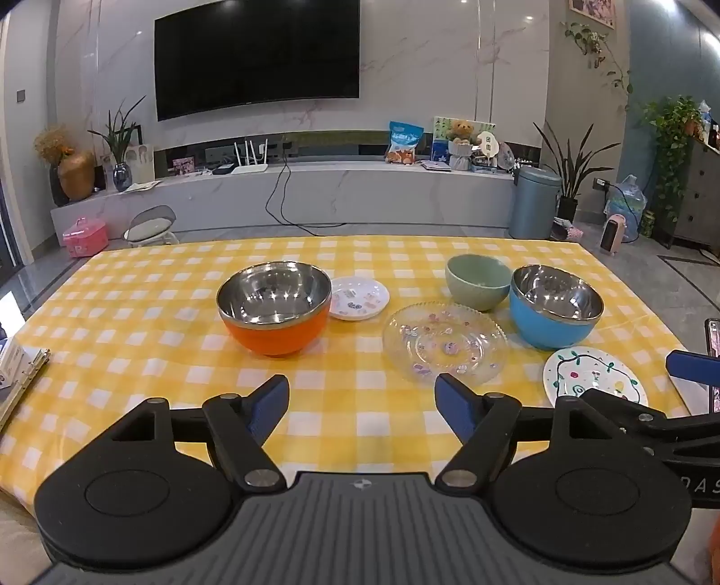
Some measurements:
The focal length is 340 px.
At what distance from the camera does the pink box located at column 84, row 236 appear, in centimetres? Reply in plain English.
Seen from the camera, the pink box located at column 84, row 236 lies at a depth of 150.8 centimetres.
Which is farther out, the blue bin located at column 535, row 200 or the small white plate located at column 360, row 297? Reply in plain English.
Looking at the blue bin located at column 535, row 200 and the small white plate located at column 360, row 297, the one further back is the blue bin.
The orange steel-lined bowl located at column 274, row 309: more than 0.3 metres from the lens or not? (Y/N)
Y
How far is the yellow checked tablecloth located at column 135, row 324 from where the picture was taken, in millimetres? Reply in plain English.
Along the camera's viewing axis, the yellow checked tablecloth located at column 135, row 324 is 404 millimetres out.
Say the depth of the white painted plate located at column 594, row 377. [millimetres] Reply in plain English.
Measured from the camera, the white painted plate located at column 594, row 377 is 317 millimetres away.
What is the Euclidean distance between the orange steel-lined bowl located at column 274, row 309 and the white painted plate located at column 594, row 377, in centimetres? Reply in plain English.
Straight-line distance, the orange steel-lined bowl located at column 274, row 309 to the white painted plate located at column 594, row 377: 39.0 centimetres.
